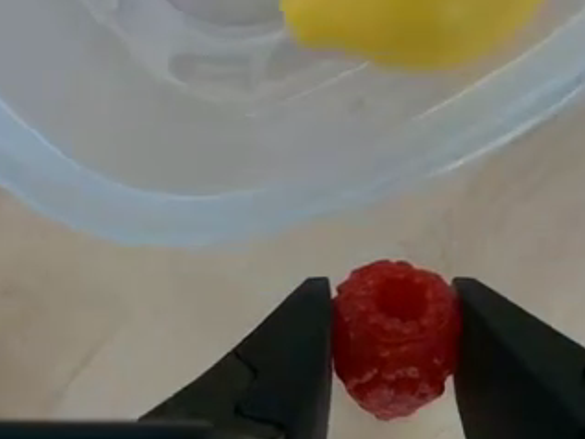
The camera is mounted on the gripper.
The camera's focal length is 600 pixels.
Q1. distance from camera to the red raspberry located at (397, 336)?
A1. approx. 9.0 cm

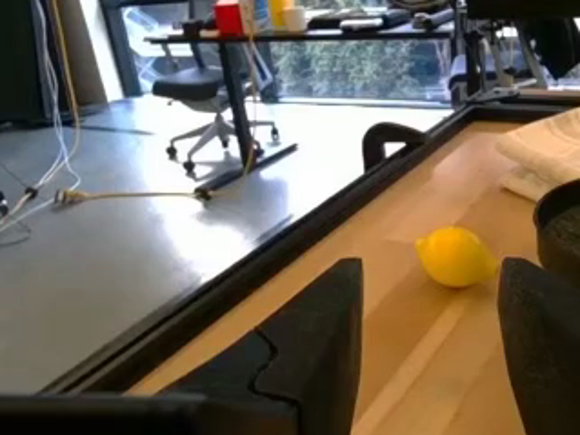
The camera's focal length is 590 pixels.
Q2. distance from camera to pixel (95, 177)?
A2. approx. 345.8 cm

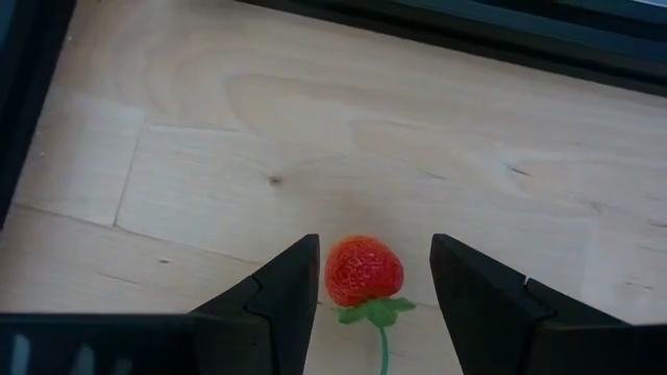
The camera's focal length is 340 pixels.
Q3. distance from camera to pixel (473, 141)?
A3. approx. 12.9 cm

